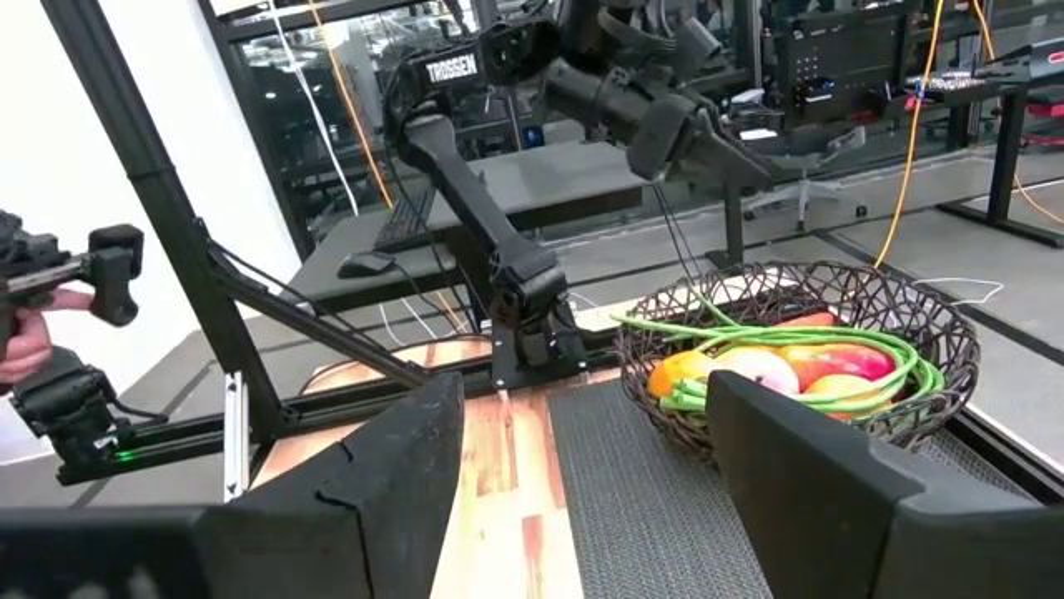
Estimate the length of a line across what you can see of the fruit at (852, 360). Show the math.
Actual size ≈ 8.8 cm
Opposite edges: (792, 368), (889, 356)
Apparent size = √((889 − 792)² + (368 − 356)²) = 98 px
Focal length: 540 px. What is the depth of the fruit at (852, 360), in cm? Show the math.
Depth = focal length × actual size ÷ apparent size = 540 × 8.8 ÷ 98 = 48.5 cm
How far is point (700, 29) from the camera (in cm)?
45.9
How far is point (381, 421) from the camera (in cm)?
8.1
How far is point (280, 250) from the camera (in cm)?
366.9
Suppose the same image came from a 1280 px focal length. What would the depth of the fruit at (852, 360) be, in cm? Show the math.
Depth = focal length × actual size ÷ apparent size = 1280 × 8.8 ÷ 98 = 114.9 cm
